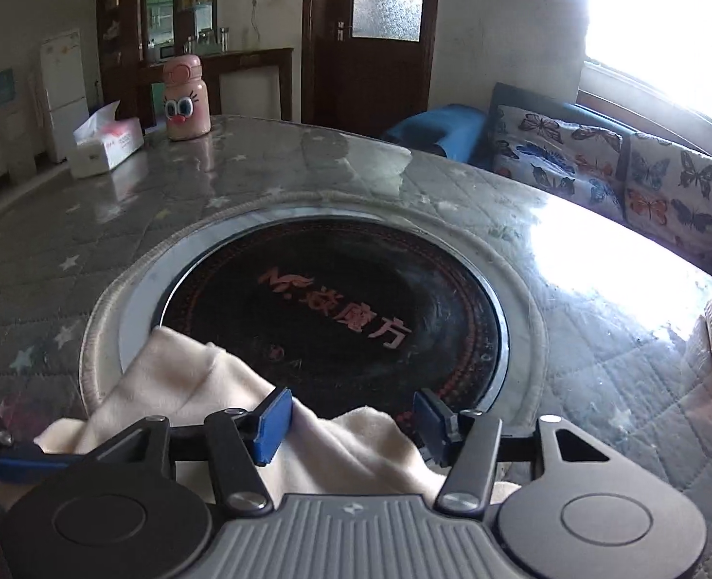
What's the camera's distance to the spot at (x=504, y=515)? About 50 millimeters
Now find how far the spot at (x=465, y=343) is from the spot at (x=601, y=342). About 110 millimeters
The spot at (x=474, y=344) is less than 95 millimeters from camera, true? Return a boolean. False
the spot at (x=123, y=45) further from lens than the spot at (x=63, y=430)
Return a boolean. True
